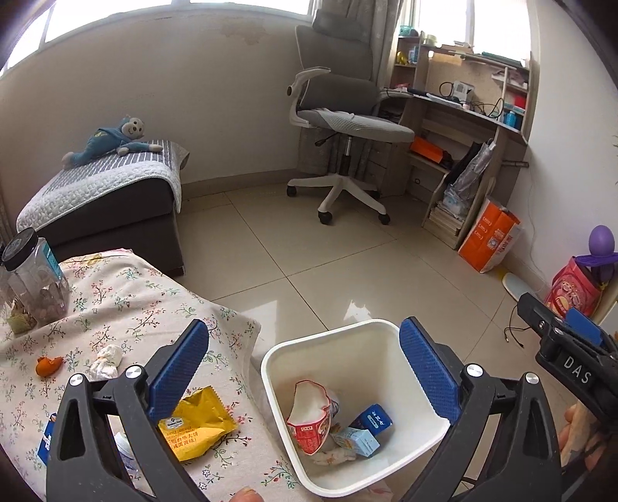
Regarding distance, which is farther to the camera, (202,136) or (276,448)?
(202,136)

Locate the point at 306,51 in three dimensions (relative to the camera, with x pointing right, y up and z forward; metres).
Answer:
(0.010, 1.002, 0.847)

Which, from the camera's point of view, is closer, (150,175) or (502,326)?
(150,175)

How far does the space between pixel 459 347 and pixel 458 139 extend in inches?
45.39

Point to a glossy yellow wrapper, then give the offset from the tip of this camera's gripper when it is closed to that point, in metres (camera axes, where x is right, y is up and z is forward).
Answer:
(197,425), offset (-0.117, -0.151, 0.062)

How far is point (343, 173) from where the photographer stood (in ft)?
3.915

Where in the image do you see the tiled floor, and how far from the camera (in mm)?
(309, 247), 926 mm

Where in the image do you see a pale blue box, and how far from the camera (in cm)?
[357, 442], 30.2 cm

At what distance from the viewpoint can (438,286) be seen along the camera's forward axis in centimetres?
82.8

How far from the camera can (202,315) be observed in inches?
12.92

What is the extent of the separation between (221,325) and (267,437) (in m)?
0.196

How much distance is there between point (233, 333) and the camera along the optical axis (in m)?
0.406

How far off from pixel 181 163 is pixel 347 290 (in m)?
0.848

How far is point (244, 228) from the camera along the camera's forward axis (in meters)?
0.984

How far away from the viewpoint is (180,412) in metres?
0.193

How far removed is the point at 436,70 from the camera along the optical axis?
1060 millimetres

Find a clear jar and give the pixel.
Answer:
(35, 278)

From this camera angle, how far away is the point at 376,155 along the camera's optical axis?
52.45 inches

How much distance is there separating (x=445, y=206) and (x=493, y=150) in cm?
41.9

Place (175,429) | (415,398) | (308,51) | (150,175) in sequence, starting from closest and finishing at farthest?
(175,429), (415,398), (150,175), (308,51)

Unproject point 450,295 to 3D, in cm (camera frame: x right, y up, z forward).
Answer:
(56.9, -15.4, 79.5)

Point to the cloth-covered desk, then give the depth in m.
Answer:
(116, 294), 0.311 m

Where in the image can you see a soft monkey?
(112, 139)
